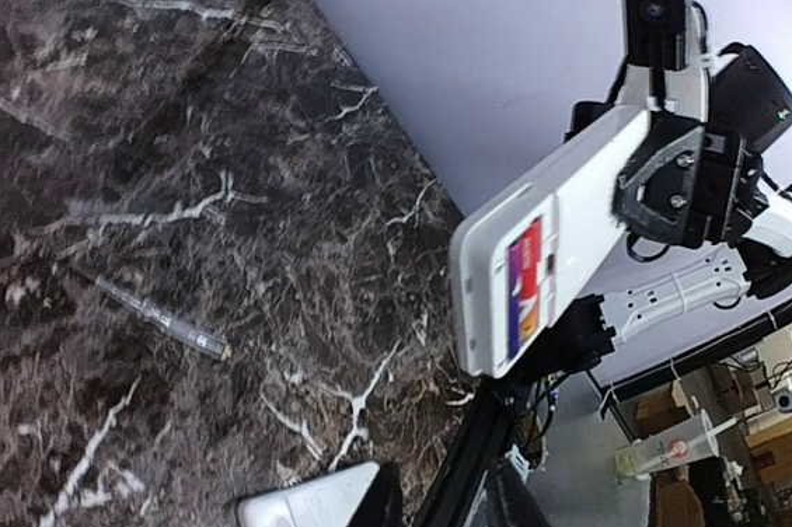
**Question:** Rebuilding this photo as paper cutout layers, should the orange-red battery at column 529, row 300 be placed behind the white remote control?
**Answer:** no

**Question:** If this photo were flipped vertically, which side of the white remote control would the orange-red battery at column 529, row 300 appear on, left or right?
**Answer:** right

**Question:** If a scanner read this picture from top to bottom, which of the white remote control or the orange-red battery at column 529, row 300 would get scanned last?
**Answer:** the white remote control

**Question:** Would the white remote control need a longer hook than the orange-red battery at column 529, row 300 to pull it in to the camera?
**Answer:** yes

**Question:** Which would survive longer if the image were gradually cropped from the left: the orange-red battery at column 529, row 300 or the white remote control?
**Answer:** the orange-red battery

